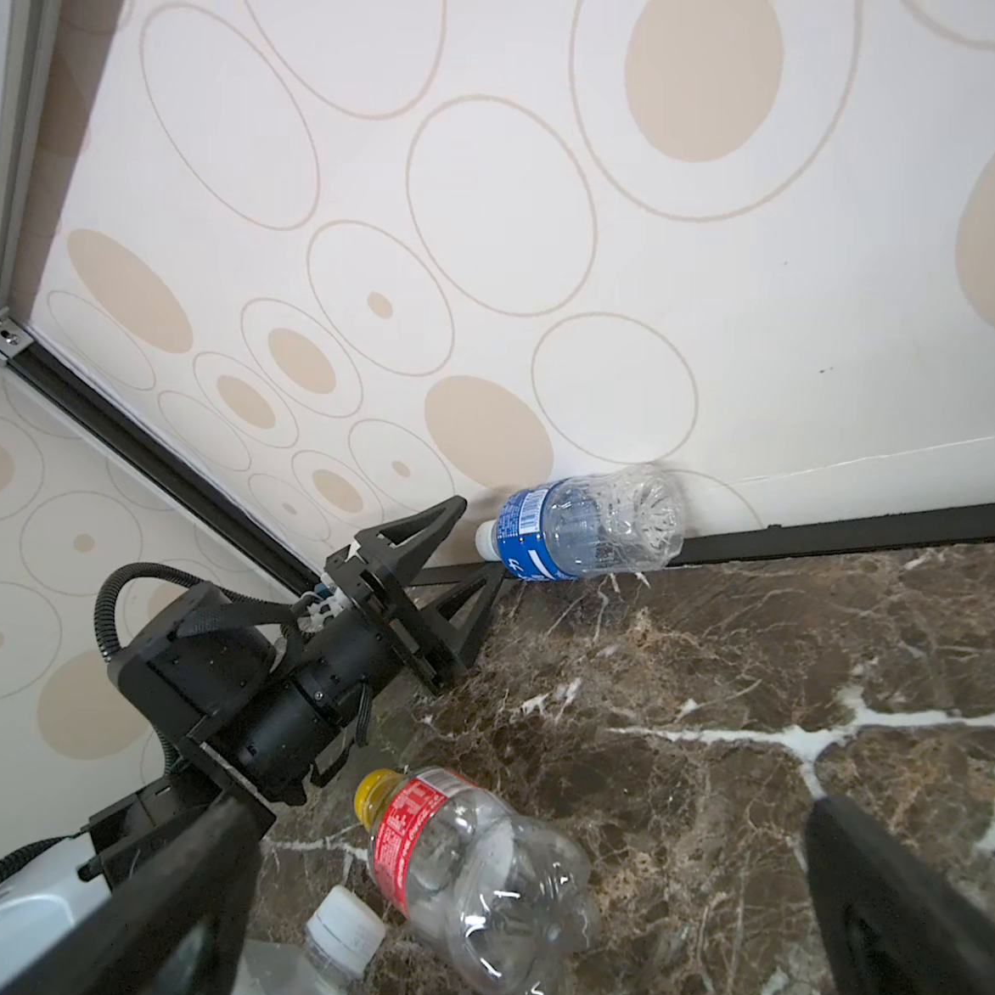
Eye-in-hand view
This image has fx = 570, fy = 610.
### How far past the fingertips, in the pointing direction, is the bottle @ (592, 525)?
approx. 10.6 in

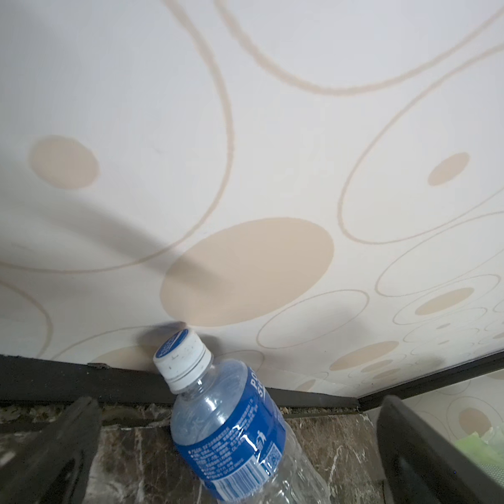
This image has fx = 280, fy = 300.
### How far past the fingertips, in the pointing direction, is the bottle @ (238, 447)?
approx. 1.4 in

